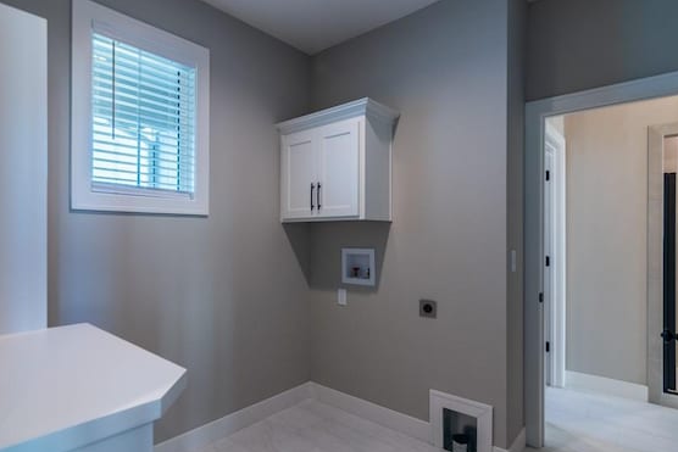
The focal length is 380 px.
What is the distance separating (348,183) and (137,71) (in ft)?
4.60

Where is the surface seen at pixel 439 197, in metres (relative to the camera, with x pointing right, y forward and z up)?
(0.65, 2.46, 0.18)

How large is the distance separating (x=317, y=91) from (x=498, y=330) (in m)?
2.29

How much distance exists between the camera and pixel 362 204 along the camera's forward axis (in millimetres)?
2464

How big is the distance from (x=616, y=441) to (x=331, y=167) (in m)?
2.64

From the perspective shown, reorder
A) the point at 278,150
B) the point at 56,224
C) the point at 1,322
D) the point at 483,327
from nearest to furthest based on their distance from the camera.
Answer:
the point at 1,322, the point at 56,224, the point at 483,327, the point at 278,150

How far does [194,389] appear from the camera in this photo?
234 cm

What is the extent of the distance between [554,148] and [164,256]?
3302 millimetres

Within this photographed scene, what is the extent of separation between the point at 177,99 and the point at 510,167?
2.07m

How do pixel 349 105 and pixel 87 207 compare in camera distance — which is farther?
pixel 349 105

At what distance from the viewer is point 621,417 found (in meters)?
2.85

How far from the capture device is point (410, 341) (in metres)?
2.57

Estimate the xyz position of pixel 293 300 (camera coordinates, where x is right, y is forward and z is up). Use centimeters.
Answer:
(-37, 304, -61)

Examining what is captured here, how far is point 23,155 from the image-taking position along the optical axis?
1.33m

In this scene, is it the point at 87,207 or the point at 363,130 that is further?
the point at 363,130

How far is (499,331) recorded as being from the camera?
220 cm

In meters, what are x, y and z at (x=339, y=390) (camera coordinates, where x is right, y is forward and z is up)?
(0.00, 2.95, -1.31)

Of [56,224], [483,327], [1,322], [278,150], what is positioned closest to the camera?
[1,322]

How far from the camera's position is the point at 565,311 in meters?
3.57

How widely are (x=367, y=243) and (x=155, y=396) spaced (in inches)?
84.0

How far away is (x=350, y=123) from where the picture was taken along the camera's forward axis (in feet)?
8.24

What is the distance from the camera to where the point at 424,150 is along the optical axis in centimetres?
255
